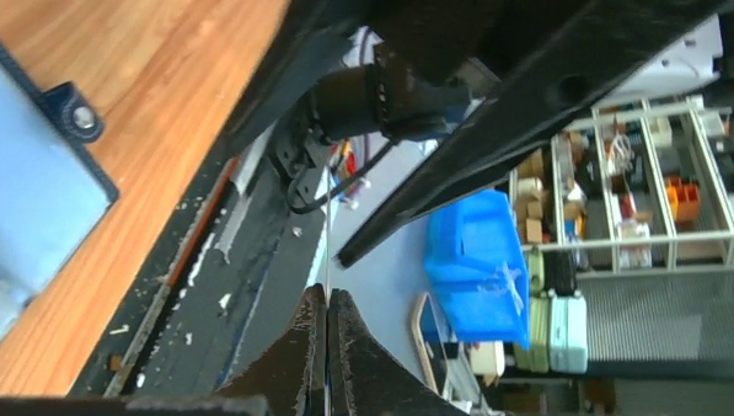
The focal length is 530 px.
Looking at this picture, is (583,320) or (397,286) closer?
(397,286)

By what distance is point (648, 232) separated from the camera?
14.104 ft

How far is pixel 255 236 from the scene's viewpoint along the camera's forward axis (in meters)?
0.398

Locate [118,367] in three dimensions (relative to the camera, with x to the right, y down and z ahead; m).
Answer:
(-0.138, 0.088, 0.282)

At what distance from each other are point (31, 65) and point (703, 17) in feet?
0.867

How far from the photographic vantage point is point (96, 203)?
0.255 meters

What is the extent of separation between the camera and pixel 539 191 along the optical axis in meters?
4.957

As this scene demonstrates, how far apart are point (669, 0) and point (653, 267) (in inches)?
187.46

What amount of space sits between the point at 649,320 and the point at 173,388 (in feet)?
14.659

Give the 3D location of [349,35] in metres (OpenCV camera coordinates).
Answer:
(-0.006, -0.056, 0.176)

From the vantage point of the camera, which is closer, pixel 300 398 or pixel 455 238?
pixel 300 398

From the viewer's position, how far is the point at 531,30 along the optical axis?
0.530ft

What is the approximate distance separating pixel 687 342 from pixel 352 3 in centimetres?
453.8

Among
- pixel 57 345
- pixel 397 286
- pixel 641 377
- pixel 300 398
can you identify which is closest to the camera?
pixel 300 398

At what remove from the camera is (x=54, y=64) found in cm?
25.6

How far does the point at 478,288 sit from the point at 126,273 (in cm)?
57.9

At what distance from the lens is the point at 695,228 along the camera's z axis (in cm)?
425.5

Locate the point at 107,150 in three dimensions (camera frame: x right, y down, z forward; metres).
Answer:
(-0.140, -0.031, 0.279)

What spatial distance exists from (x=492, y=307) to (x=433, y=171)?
679 millimetres

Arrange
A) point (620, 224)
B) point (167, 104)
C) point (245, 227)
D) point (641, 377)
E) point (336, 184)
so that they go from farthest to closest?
point (620, 224)
point (641, 377)
point (336, 184)
point (245, 227)
point (167, 104)

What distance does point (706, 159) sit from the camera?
439.7 centimetres

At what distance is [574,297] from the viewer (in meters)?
4.218

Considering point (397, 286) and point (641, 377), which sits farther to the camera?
point (641, 377)
